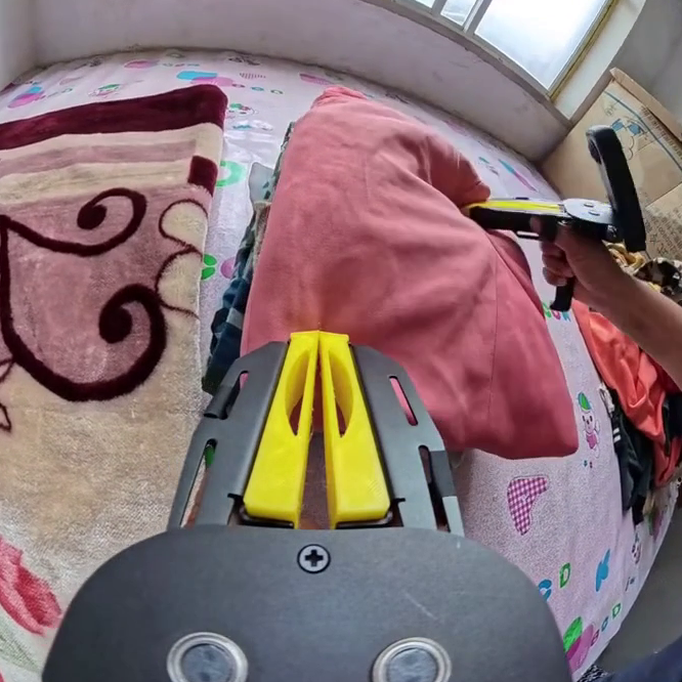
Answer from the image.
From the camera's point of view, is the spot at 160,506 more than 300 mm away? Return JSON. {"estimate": false}
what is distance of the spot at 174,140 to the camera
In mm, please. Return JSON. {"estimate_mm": 362}
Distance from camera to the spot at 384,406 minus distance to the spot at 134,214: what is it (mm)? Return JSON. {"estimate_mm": -184}
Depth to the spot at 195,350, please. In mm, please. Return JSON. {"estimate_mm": 238}
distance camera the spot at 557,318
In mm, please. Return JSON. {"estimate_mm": 625}
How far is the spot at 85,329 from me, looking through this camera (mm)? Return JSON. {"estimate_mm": 202}
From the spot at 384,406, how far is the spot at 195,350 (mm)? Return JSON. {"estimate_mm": 209}
